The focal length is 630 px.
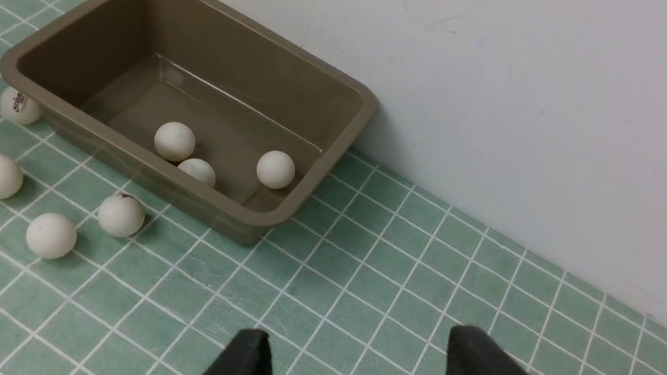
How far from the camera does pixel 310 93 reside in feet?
2.263

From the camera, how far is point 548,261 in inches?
27.81

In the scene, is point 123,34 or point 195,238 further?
point 123,34

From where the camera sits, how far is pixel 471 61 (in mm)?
597

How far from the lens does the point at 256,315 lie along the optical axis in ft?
1.900

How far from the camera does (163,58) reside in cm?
75.1

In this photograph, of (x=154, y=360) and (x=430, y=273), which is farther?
(x=430, y=273)

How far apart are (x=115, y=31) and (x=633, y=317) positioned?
63.6cm

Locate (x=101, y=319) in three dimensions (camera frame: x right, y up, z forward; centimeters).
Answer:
(-19.7, -11.3, 54.2)

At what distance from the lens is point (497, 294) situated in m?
0.661

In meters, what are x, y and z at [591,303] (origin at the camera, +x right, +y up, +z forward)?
(0.280, -0.125, 0.684)

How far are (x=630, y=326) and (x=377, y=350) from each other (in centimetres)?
29.1

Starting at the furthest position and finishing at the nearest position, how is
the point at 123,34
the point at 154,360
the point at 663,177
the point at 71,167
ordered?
1. the point at 123,34
2. the point at 71,167
3. the point at 663,177
4. the point at 154,360

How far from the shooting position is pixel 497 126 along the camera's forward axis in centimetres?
62.9

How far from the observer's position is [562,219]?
662 mm

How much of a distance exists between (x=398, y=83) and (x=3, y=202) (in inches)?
15.53

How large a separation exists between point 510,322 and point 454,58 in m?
0.270

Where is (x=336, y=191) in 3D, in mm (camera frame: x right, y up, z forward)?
(3, -4, 697)

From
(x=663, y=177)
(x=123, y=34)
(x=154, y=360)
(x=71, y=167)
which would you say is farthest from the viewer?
(x=123, y=34)

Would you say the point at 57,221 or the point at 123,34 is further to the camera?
the point at 123,34

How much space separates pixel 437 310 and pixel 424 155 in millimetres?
172

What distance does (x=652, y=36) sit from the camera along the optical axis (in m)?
0.503

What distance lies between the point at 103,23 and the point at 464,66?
1.212 feet
